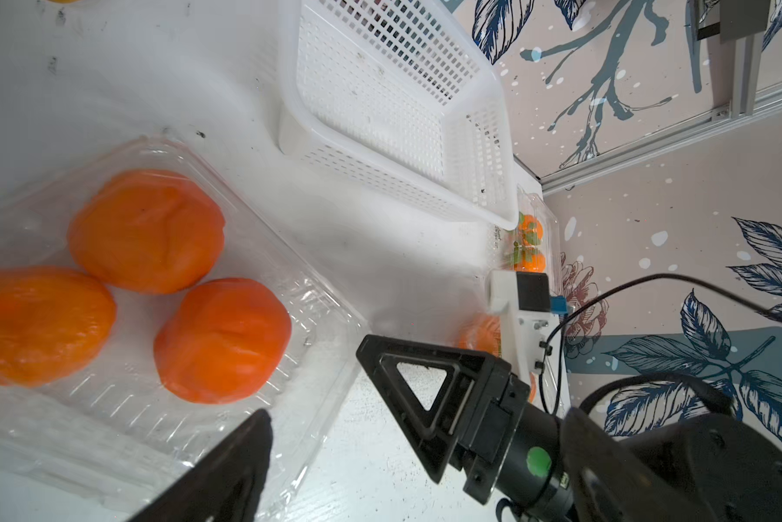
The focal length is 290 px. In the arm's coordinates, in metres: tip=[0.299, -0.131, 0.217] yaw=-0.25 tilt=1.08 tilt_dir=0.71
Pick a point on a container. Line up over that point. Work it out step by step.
Container: at (100, 433)
Spot straight below the gripper: (254, 394)
Gap right in the picture ≈ -0.064 m
Gap up in the picture ≈ -0.019 m
Picture right, in the arm's axes = (cos(yaw), sin(yaw)) = (cos(-0.25), sin(-0.25)) = (0.969, -0.247)
Picture up, in the arm's axes = (-sin(yaw), cos(yaw)) = (0.247, 0.969)
Move = gap right · picture right + gap up · picture up = -0.064 · (0.969, -0.247) + (-0.019) · (0.247, 0.969) = (-0.067, -0.003) m
Goal = tip + move = (0.299, -0.131) + (-0.067, -0.003) = (0.232, -0.134) m
Distance to move = √((-0.067)² + (-0.003)²) = 0.067 m
Lined up already (within 0.02 m)? 0.067 ≥ 0.02, so no
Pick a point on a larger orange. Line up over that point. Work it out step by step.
Larger orange: at (146, 232)
Spot straight below the gripper: (254, 394)
Gap right in the picture ≈ -0.072 m
Gap up in the picture ≈ 0.082 m
Picture right, in the arm's axes = (cos(yaw), sin(yaw)) = (cos(-0.25), sin(-0.25)) = (0.969, -0.247)
Picture up, in the arm's axes = (-sin(yaw), cos(yaw)) = (0.247, 0.969)
Move = gap right · picture right + gap up · picture up = -0.072 · (0.969, -0.247) + 0.082 · (0.247, 0.969) = (-0.050, 0.097) m
Goal = tip + move = (0.299, -0.131) + (-0.050, 0.097) = (0.249, -0.034) m
Distance to move = √((-0.050)² + 0.097²) = 0.109 m
Lined up already (within 0.02 m)? 0.109 ≥ 0.02, so no
